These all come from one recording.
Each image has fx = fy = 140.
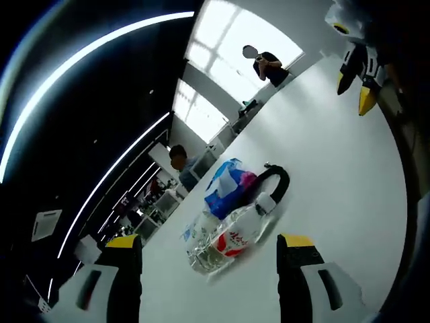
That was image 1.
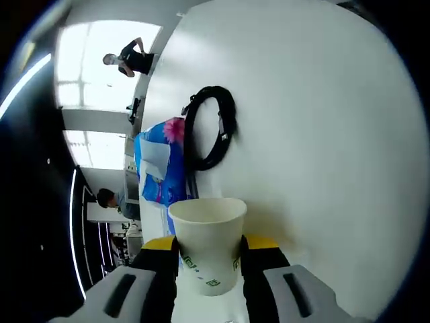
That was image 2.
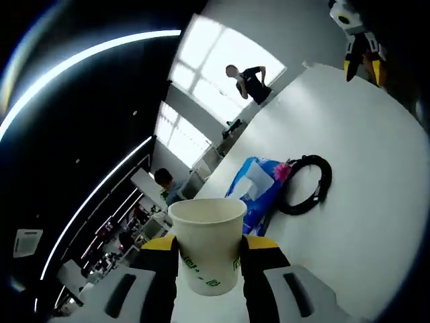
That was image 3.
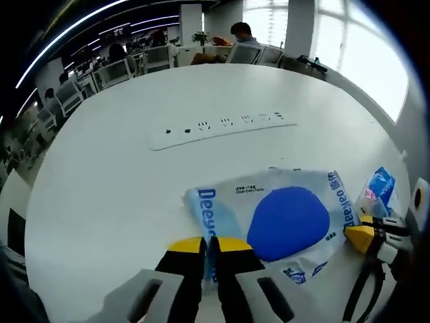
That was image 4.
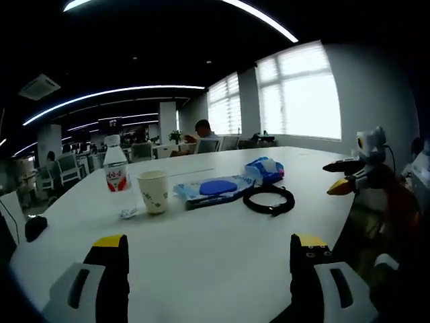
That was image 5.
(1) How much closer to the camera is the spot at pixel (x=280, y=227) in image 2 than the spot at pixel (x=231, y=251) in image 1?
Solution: 0.089 metres
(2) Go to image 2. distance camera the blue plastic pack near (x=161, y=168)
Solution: 0.201 metres
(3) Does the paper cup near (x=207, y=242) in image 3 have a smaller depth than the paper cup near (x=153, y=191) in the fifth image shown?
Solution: Yes
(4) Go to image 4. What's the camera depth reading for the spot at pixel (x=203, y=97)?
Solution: 0.323 metres
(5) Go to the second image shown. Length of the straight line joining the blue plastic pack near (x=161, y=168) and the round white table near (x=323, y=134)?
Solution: 0.200 metres
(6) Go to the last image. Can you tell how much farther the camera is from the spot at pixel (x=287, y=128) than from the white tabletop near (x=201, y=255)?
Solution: 2.193 metres
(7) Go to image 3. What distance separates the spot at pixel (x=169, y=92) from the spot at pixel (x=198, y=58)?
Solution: 1.276 metres
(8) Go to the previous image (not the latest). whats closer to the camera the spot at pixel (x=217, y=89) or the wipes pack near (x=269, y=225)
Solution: The wipes pack near (x=269, y=225)
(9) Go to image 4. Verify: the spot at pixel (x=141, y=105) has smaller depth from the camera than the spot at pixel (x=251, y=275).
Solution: No
